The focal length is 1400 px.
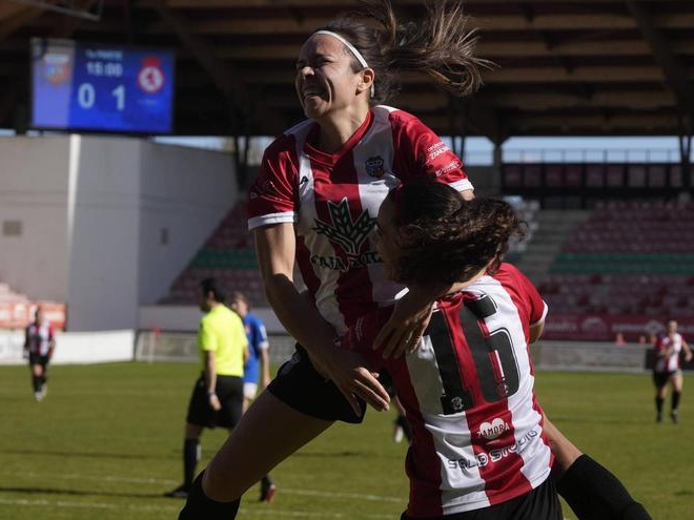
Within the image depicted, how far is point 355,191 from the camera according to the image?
4.98 meters

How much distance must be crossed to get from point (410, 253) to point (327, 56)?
129 centimetres

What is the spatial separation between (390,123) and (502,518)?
5.30ft

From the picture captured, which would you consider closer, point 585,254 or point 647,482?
point 647,482

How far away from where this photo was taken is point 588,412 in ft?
79.4

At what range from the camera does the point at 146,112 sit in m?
46.5

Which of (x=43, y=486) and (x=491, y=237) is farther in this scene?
(x=43, y=486)

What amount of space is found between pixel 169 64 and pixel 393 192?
43.7 meters

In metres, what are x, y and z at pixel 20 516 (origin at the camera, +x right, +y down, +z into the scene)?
(-2.61, 2.05, 11.27)

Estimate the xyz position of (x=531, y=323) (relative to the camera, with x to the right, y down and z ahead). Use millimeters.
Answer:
(601, 205, 4547)

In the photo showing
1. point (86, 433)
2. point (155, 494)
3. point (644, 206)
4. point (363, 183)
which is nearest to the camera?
point (363, 183)

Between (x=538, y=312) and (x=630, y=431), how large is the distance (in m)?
16.6

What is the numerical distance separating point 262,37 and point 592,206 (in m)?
14.0

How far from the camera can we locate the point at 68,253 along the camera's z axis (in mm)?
46791

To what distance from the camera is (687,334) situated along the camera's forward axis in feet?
138

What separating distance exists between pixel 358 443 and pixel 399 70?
1374cm

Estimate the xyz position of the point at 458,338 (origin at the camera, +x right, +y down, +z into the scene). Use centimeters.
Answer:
(32, 23, 406)

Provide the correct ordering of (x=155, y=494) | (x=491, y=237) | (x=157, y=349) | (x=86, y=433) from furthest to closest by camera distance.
(x=157, y=349), (x=86, y=433), (x=155, y=494), (x=491, y=237)

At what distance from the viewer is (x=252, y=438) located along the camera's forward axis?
521 centimetres

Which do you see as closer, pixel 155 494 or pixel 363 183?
pixel 363 183

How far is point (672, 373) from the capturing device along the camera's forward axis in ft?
74.3

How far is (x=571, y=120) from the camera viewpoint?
180 ft

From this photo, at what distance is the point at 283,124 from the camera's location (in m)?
54.4
